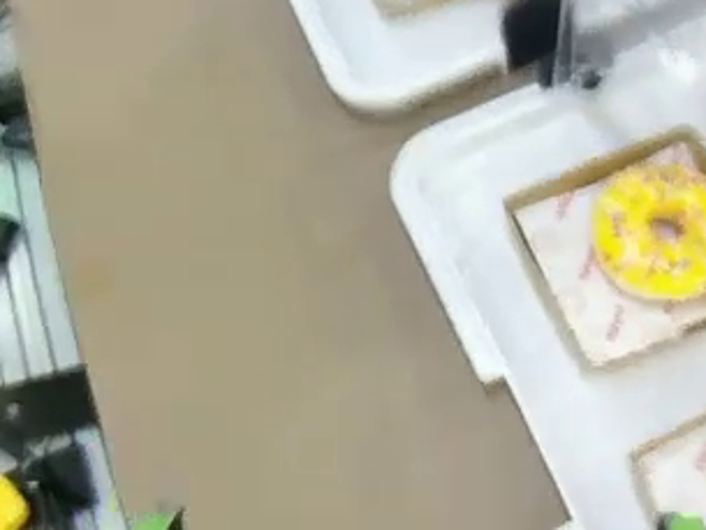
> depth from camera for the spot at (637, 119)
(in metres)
around 0.564m
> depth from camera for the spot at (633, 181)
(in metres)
around 0.517m
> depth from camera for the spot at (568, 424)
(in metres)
around 0.494m
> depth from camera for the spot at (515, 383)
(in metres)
around 0.496m
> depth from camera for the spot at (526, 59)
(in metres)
around 0.586m
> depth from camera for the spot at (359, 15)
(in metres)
around 0.648m
